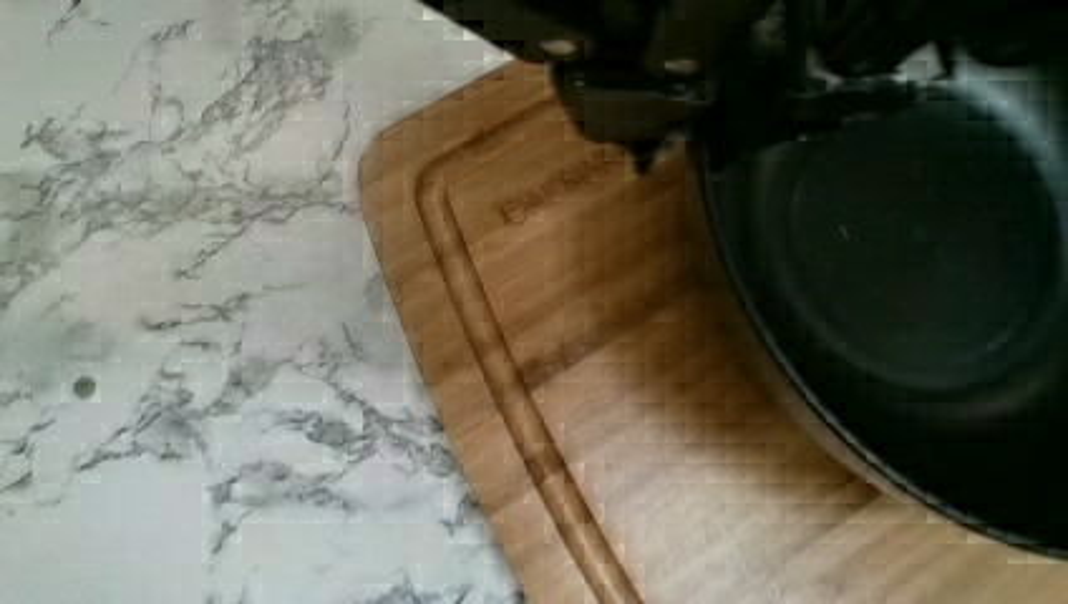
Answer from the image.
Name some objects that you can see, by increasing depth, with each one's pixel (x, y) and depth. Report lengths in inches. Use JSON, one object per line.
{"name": "wooden cutting board", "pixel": [570, 325], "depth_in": 8.4}
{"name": "black frying pan", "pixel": [905, 273], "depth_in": 8.7}

